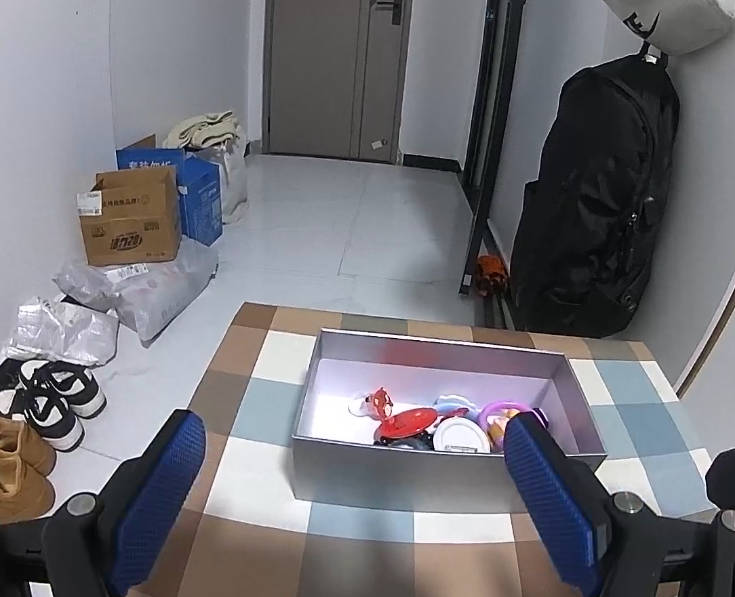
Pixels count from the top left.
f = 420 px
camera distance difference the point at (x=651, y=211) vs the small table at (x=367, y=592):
27.4 cm
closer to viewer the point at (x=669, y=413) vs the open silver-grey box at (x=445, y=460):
the open silver-grey box at (x=445, y=460)
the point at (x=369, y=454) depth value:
20.3 cm
